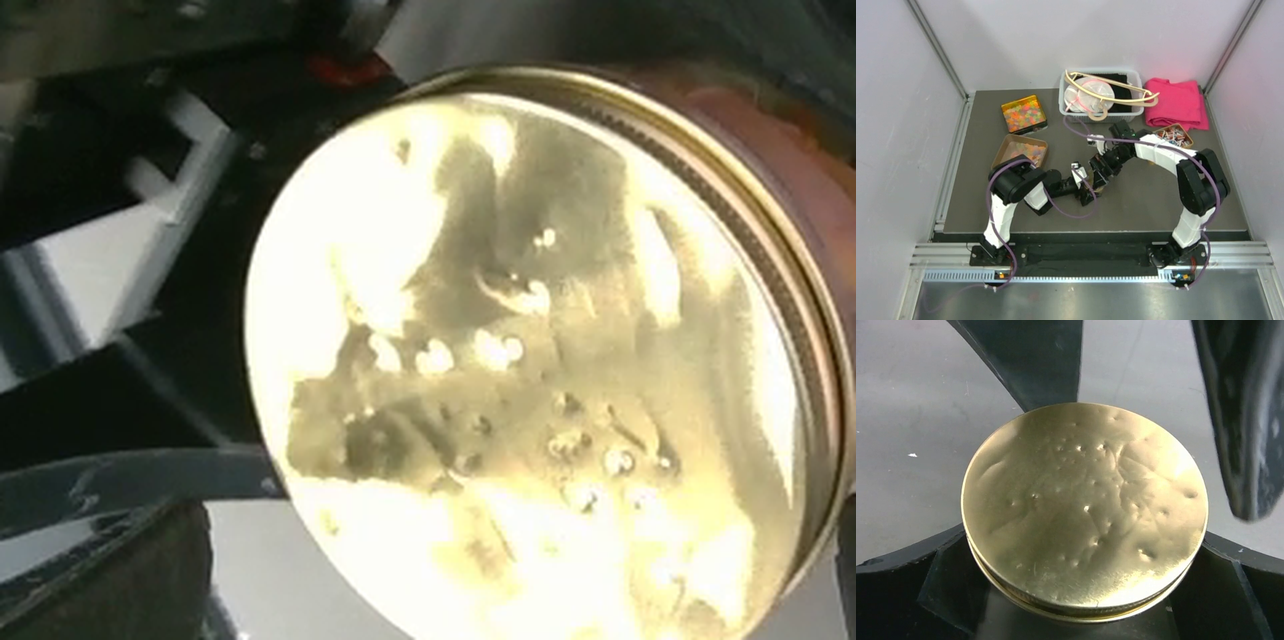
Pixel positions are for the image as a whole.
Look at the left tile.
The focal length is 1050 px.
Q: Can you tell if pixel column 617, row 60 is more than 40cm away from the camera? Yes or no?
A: No.
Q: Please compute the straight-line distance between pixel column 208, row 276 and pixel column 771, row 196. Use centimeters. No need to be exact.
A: 10cm.
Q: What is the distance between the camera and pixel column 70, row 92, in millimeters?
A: 148mm.
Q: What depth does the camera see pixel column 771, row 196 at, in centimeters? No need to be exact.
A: 11cm.
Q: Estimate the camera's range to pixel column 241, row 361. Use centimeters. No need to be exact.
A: 18cm.
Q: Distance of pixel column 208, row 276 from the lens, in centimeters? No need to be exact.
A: 18cm.
